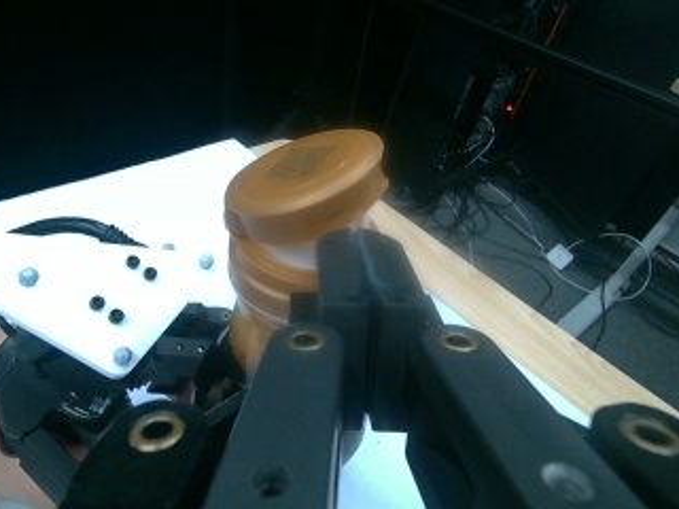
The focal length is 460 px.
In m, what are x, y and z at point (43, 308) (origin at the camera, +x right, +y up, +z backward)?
(-0.086, -0.016, -0.130)

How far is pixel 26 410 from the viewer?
6.18 inches

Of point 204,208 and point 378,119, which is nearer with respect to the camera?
point 204,208

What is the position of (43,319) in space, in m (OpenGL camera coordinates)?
(-0.086, -0.019, -0.129)

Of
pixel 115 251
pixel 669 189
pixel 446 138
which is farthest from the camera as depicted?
pixel 446 138

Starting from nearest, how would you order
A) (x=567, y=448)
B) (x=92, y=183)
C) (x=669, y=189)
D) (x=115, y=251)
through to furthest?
(x=567, y=448)
(x=115, y=251)
(x=92, y=183)
(x=669, y=189)

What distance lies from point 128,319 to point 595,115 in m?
1.747

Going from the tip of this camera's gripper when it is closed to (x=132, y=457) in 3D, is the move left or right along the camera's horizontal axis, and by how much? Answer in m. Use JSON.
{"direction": "left", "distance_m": 0.028}

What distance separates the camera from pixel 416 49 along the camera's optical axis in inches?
51.74

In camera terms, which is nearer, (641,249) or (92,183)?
(92,183)

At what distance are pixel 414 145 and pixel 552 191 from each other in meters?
0.614

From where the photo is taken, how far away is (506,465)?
50 mm

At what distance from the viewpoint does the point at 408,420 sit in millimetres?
83

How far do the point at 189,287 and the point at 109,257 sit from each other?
29 millimetres

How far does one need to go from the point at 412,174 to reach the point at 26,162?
45.33 inches

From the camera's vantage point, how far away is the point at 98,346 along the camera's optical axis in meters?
0.135

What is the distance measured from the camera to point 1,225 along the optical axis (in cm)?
40.3

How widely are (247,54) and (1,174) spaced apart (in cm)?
62.8

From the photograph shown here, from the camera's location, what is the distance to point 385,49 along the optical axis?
1.319 m

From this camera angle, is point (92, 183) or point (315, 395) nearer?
point (315, 395)

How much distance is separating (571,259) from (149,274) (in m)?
1.740

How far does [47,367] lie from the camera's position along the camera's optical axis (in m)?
0.157

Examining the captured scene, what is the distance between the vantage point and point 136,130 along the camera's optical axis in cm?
105.8

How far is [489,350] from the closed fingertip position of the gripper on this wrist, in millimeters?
48

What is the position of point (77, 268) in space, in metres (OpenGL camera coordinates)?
(-0.082, -0.004, -0.141)

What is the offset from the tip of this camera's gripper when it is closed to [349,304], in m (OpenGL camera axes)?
(-0.002, -0.002, 0.032)

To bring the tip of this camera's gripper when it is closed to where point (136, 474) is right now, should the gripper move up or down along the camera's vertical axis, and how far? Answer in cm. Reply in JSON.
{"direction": "down", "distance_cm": 1.8}
